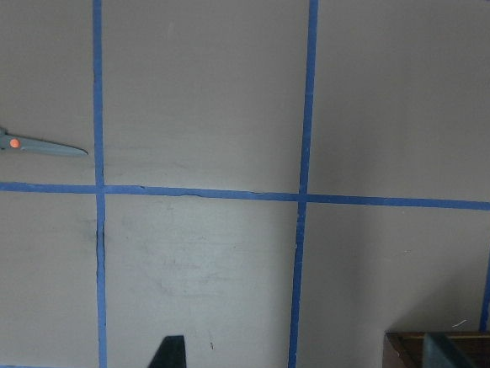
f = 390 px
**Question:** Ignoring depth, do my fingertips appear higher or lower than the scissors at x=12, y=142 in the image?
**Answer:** The fingertips are lower in the image.

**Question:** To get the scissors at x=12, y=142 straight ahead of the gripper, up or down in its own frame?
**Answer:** The gripper should go up.

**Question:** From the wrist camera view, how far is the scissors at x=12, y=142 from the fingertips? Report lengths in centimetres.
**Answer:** That's about 44.3cm.

